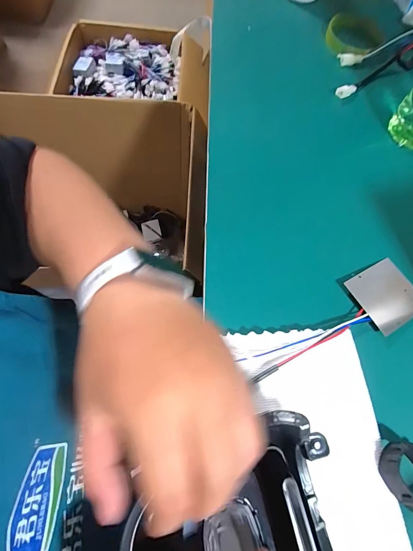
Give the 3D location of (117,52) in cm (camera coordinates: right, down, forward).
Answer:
(-36.4, -91.5, 124.5)

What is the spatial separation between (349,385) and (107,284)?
0.220m

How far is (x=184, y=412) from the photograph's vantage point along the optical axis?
0.132 m

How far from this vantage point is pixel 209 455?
0.133 metres

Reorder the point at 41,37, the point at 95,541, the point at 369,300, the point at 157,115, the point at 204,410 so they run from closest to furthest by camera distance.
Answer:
the point at 204,410, the point at 95,541, the point at 369,300, the point at 157,115, the point at 41,37

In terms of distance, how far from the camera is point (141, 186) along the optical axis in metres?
0.975

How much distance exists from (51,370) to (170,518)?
12.1 cm

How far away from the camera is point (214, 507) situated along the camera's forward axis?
13.5 centimetres

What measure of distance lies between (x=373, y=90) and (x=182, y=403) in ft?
1.657

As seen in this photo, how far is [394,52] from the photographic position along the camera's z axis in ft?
1.457

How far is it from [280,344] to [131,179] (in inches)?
32.87

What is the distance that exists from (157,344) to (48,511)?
0.478 feet

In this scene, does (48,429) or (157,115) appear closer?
(48,429)

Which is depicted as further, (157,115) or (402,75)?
(157,115)

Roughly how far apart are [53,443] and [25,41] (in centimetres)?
234.1

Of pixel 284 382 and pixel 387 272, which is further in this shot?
pixel 387 272

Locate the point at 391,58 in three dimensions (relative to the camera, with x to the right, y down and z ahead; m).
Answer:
(0.273, -0.320, 0.448)

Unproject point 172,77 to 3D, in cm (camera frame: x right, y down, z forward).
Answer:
(-13.1, -77.3, 118.5)

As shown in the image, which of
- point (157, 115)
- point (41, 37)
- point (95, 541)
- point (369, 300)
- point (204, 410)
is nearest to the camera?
point (204, 410)

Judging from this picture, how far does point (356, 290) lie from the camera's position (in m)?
0.298

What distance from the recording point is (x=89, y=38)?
127.0cm

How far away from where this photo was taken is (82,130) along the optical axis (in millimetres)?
812

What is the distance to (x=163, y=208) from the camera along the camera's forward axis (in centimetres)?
102.9
